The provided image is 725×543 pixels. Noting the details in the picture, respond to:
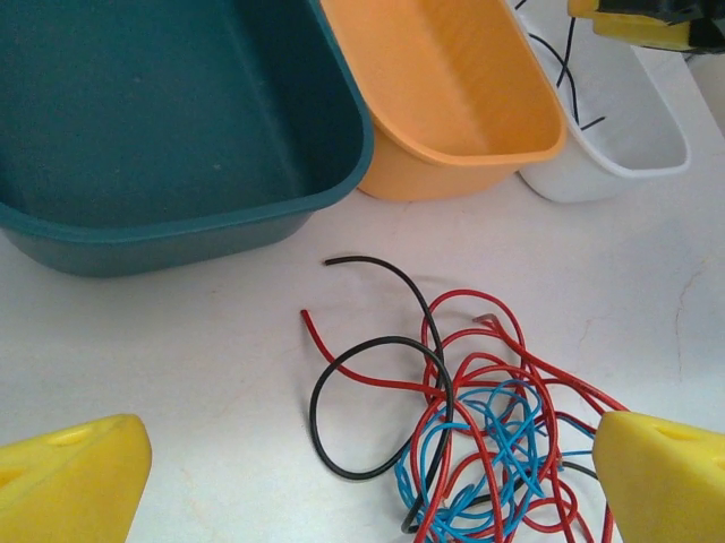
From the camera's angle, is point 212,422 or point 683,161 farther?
point 683,161

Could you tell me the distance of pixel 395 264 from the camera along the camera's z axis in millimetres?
270

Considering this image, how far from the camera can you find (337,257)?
0.830 feet

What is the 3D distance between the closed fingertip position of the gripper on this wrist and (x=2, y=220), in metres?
0.123

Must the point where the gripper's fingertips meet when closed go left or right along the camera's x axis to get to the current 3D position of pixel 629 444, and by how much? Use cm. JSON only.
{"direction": "right", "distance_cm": 4.8}

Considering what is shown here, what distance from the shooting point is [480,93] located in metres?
0.344

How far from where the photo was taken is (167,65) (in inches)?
9.73

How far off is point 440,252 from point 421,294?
46 mm

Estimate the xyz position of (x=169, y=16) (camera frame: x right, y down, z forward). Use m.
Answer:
(-0.115, -0.151, 0.261)

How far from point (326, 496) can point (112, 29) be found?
26.6 cm

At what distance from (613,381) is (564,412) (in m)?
0.068

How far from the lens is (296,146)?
0.255 m

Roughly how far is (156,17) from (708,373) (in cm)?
49.0

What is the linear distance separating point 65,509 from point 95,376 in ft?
0.411

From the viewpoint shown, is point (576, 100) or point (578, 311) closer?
point (578, 311)

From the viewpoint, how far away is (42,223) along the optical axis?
133 millimetres

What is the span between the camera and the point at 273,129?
260 millimetres

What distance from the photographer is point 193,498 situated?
0.179 meters

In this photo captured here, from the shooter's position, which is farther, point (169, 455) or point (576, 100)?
point (576, 100)

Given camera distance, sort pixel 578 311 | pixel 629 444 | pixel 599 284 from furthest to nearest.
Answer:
pixel 599 284 > pixel 578 311 > pixel 629 444

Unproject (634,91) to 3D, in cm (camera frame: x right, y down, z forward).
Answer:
(24.9, -16.5, 40.5)

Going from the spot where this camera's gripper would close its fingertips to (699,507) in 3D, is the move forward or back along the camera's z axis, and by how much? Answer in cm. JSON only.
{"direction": "back", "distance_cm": 2.8}

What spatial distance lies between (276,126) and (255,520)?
204 millimetres

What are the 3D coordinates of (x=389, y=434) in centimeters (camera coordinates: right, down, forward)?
(1.3, 8.4, 22.6)

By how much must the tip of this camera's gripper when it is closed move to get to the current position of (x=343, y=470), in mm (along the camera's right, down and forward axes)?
(-11, 59, 114)

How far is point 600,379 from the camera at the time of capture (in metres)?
0.312

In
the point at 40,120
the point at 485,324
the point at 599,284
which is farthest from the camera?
the point at 599,284
